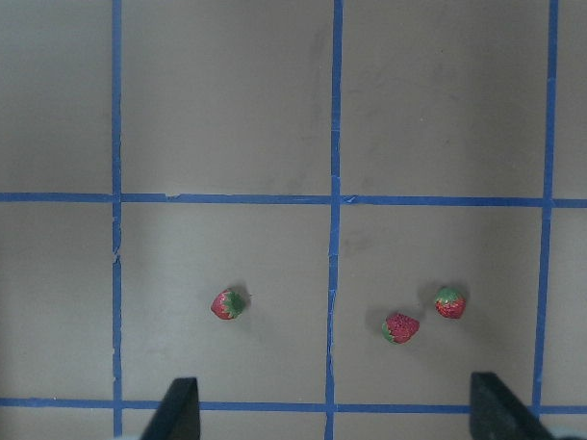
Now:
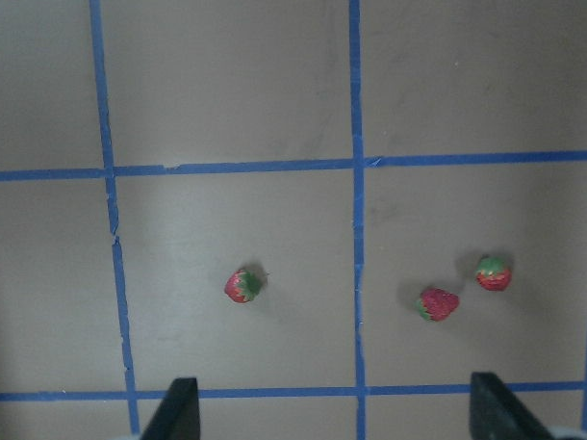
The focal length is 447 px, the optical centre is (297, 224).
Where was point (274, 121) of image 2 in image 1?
[264, 161]
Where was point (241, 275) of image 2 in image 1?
[226, 294]
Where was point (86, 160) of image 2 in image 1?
[96, 186]
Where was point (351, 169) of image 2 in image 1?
[329, 205]
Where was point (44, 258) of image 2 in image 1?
[50, 272]
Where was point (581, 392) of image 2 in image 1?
hidden
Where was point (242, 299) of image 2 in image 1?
[226, 316]
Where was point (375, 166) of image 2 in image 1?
[350, 203]
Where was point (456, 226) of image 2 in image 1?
[419, 259]
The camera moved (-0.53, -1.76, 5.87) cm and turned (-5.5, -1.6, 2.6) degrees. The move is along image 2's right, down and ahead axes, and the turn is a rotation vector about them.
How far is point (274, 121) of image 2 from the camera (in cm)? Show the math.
Match in image 1: (264, 161)
Lens distortion: small
Without the rotation = (264, 161) rotated by (5.5, 1.6, -2.6) degrees = (272, 118)
Shift in y = 118 − 121 = -3 px, too small to triangulate
Depth by eye ≈ 42.7 cm
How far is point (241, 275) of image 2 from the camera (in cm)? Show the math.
Match in image 1: (226, 294)
Lens distortion: small
Without the rotation = (226, 294) rotated by (5.5, 1.6, -2.6) degrees = (242, 253)
Shift in y = 253 − 275 = -22 px
Pixels from centre = 253 − 224 = 29 px
Depth = (focal length × move down − pixels from centre × move ahead) / shift = (447 × (-1.76) − 29 × 5.87) / (-22) = (-786.72 − 170.23) / (-22) = -956.95 / (-22) = 43.5 cm
